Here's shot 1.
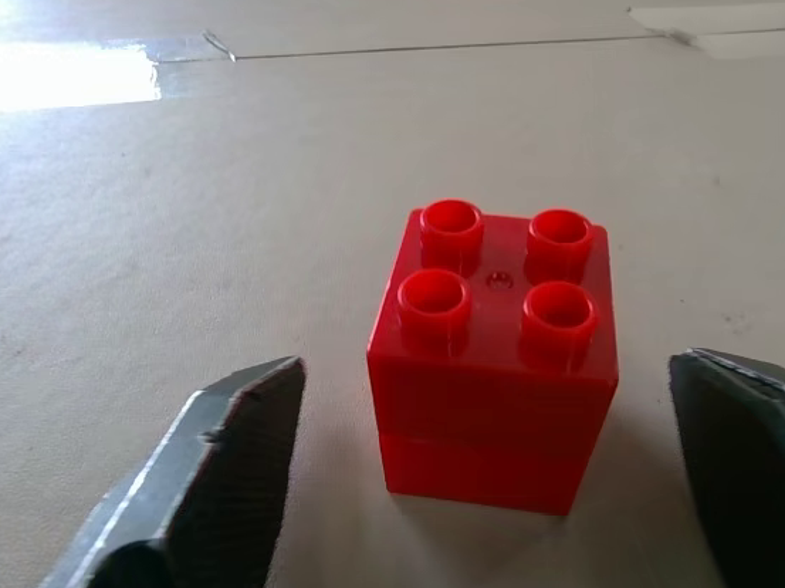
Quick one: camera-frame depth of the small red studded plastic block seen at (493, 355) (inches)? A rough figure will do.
Around 3 inches.
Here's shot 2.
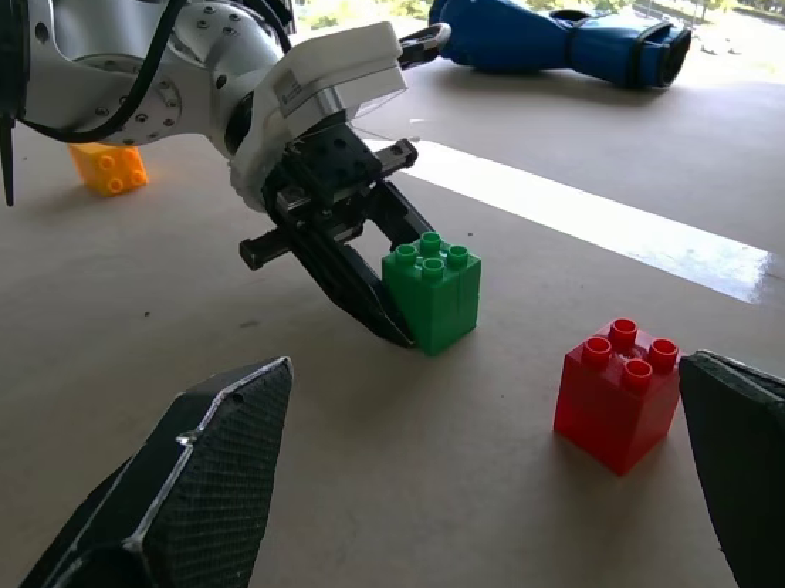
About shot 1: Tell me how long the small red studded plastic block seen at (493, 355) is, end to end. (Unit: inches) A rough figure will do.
Around 2 inches.
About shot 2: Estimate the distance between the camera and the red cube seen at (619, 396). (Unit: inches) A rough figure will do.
Around 7 inches.
